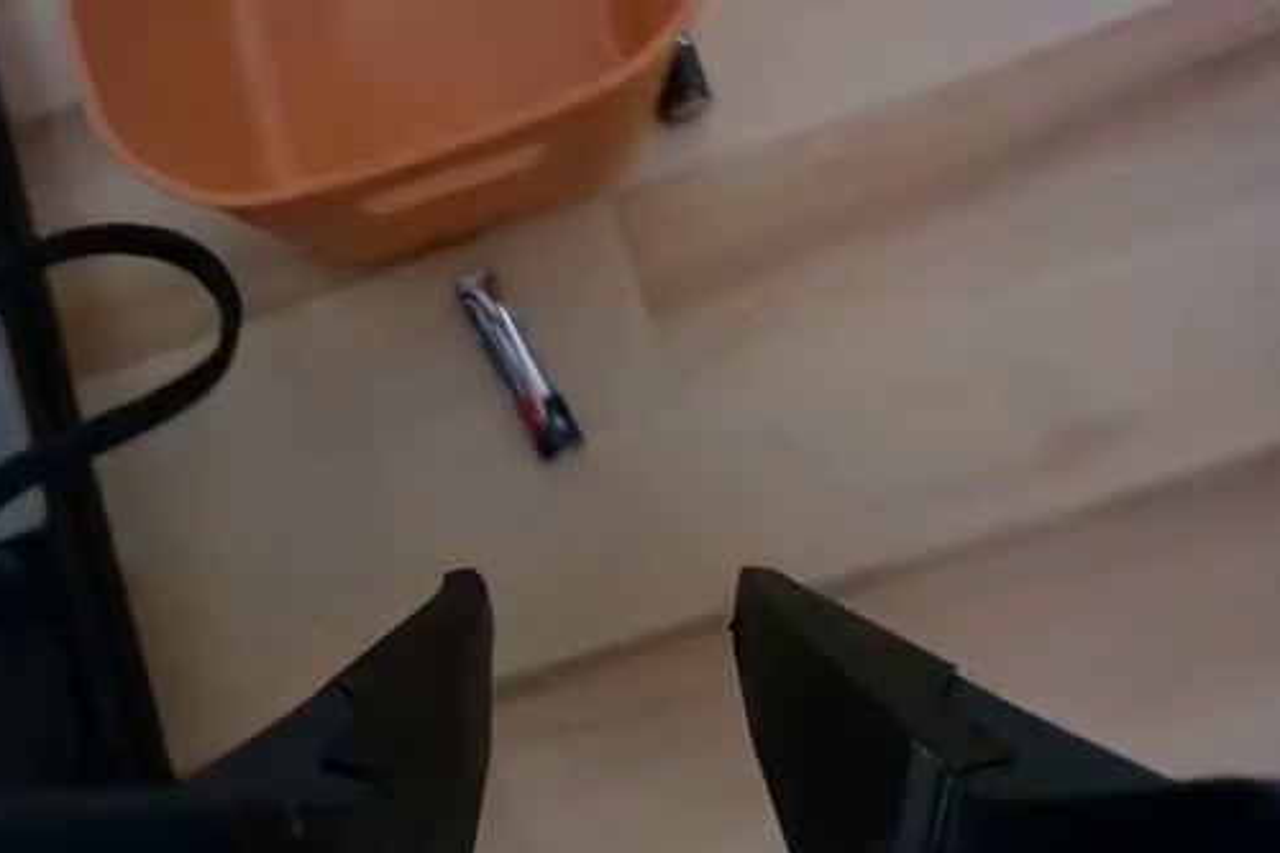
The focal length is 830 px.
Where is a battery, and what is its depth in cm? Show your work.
Pixel: (518, 367)
Opposite edges: (471, 275), (564, 449)
Size in pixels = sqrt((564 - 471)^2 + (449 - 275)^2) = 197 px
Physical size: about 4.4 cm
Distance = focal length * physical size / size in pixels = 830 * 4.4 / 197 = 18.5 cm
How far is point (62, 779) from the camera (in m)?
0.154
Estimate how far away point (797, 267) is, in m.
0.178
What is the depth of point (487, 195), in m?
0.158
